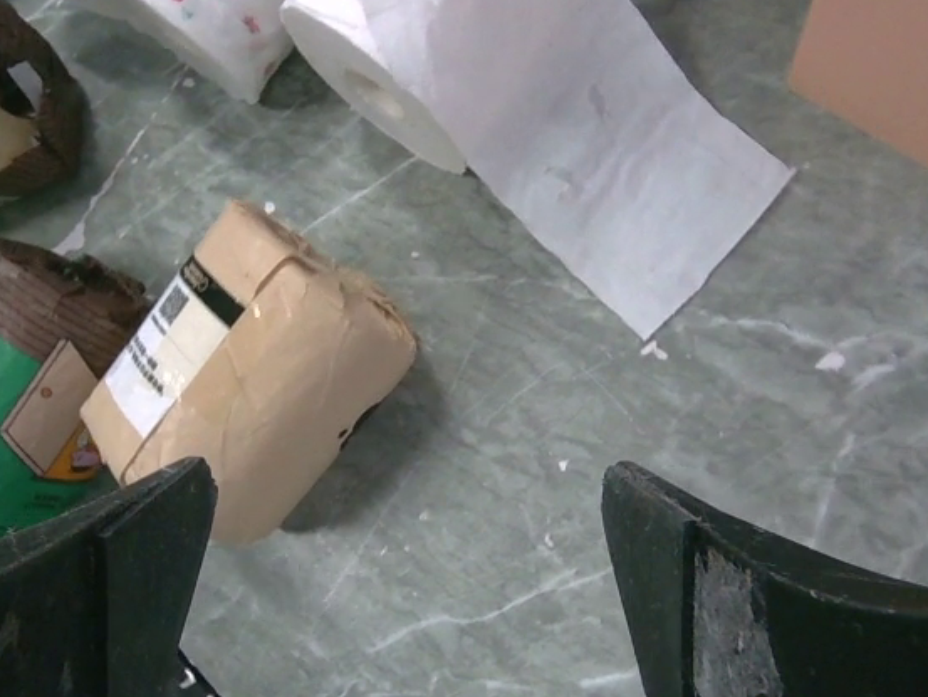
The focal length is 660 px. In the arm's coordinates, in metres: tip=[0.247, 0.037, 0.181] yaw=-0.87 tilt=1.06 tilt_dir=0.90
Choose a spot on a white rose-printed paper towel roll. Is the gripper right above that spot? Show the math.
White rose-printed paper towel roll: pixel (556, 94)
Going straight down, the gripper lands at: (542, 478)
Offset right in the picture ≈ 0.015 m
Offset up in the picture ≈ 0.172 m
Picture right, in the arm's axes = (cos(yaw), sin(yaw)) = (cos(-0.87), sin(-0.87)) = (0.645, -0.764)
Picture up, in the arm's axes = (-sin(yaw), cos(yaw)) = (0.764, 0.645)
Move = offset right · picture right + offset up · picture up = 0.015 · (0.645, -0.764) + 0.172 · (0.764, 0.645) = (0.141, 0.099) m
Target = tip + move = (0.247, 0.037) + (0.141, 0.099) = (0.388, 0.136) m
Distance to move = √(0.141² + 0.099²) = 0.172 m
Lined up (within 0.02 m)? 0.172 ≥ 0.02, so no
